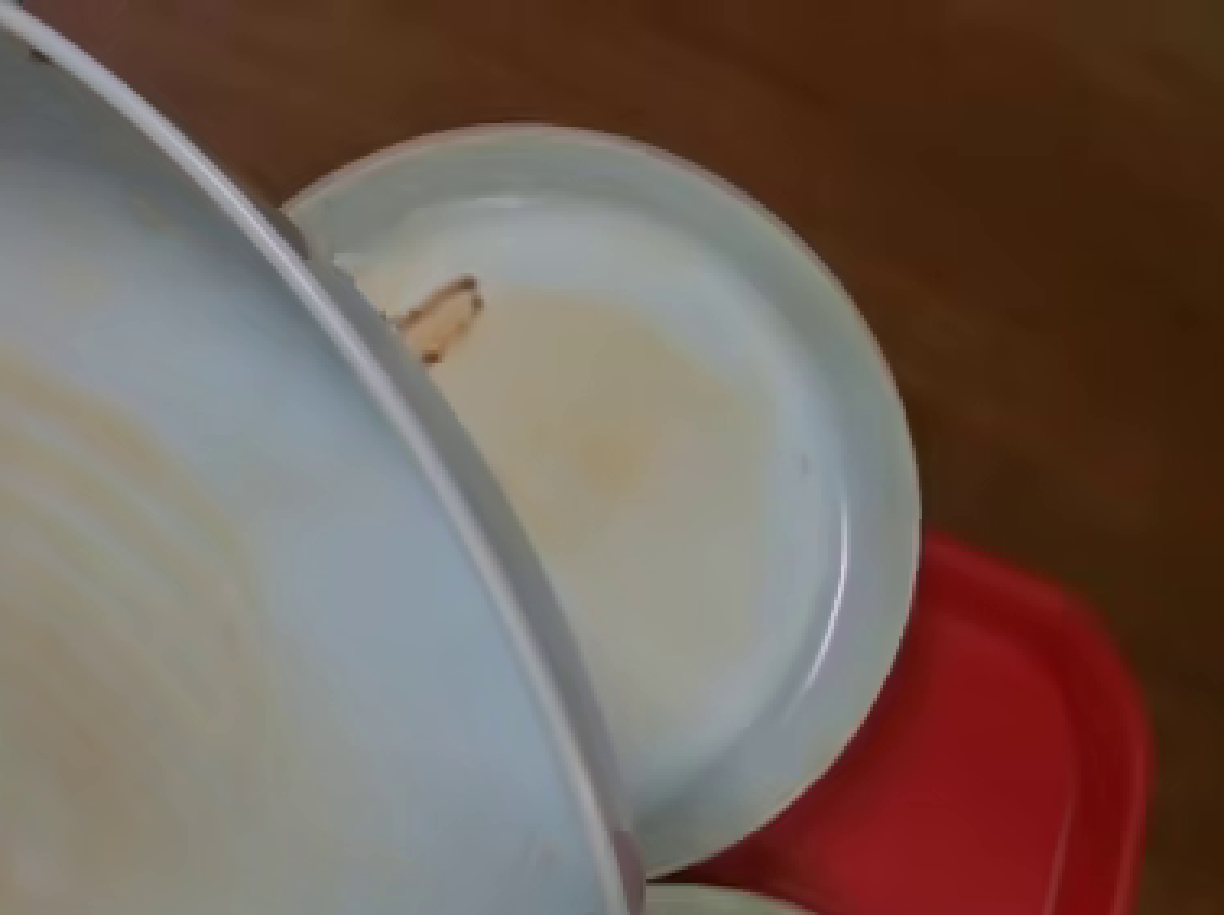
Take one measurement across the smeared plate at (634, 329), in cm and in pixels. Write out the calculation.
Actual span ~ 17.4 cm
Edges: (500, 128), (839, 748)
Span in the image = sqrt((839 - 500)**2 + (748 - 128)**2) = 707 px
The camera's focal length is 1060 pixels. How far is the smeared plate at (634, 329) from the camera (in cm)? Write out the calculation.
Distance from the camera = focal length * actual span / span in the image = 1060 * 17.4 / 707 = 26.1 cm
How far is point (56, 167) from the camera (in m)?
0.100
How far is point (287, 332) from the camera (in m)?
0.096
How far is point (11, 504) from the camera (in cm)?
11.5
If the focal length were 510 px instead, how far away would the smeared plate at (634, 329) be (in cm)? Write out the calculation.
Distance from the camera = focal length * actual span / span in the image = 510 * 17.4 / 707 = 12.6 cm
